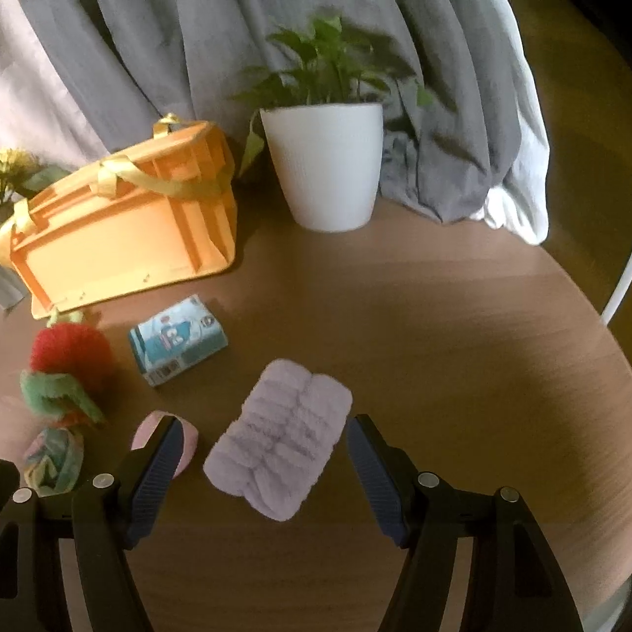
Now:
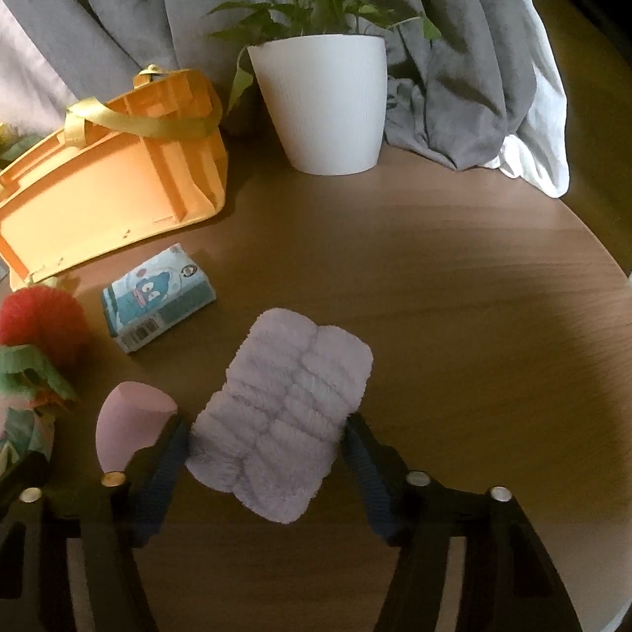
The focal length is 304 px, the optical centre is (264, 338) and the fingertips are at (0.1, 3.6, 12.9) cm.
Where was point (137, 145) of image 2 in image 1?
[161, 202]
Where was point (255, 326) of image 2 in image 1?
[264, 373]
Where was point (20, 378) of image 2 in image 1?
[55, 401]
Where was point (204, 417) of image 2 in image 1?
[224, 439]
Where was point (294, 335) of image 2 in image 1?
[294, 380]
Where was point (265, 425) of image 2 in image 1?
[270, 446]
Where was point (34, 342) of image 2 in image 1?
[71, 372]
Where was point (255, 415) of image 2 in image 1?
[263, 438]
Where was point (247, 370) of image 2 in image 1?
[258, 405]
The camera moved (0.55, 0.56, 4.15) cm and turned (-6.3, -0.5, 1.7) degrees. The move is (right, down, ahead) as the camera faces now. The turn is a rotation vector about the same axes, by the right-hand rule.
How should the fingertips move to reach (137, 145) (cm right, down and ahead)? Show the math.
Match in image 1: (161, 202)
Lens distortion: too large to triangulate
Depth ≈ 19.0 cm
Right of the camera ≈ -10.1 cm
Down from the camera ≈ -15.4 cm
From the fingertips = (right, down, depth) − fingertips = (-10.1, -15.4, 19.0) − (0.1, 3.6, 12.9) = (-10.2, -19.0, 6.1) cm
Between the fingers? no
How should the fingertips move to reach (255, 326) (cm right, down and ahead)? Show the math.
Match in image 1: (264, 373)
Lens distortion: small
Corrected for the turn = (264, 373) rotated by (6.3, 0.5, -1.7) degrees = (267, 339)
Disparity in y = 339 − 326 = 13 px
Pixels from centre = 339 − 338 = 1 px
Depth = (focal length × move down − pixels from centre × move ahead) ÷ disparity = (304 × 0.56 − 1 × 4.15) ÷ 13 = (170.24 − 4.15) ÷ 13 = 166.09 ÷ 13 = 12.8 cm
Right of the camera = (x − centre x) × depth ÷ focal length = (255 − 264) × 12.8 ÷ 304 = -0.4 cm
Down from the camera = (y − centre y) × depth ÷ focal length = (326 − 338) × 12.8 ÷ 304 = -0.5 cm
From the fingertips = (right, down, depth) − fingertips = (-0.4, -0.5, 12.8) − (0.1, 3.6, 12.9) = (-0.5, -4.1, -0.1) cm
Between the fingers? no
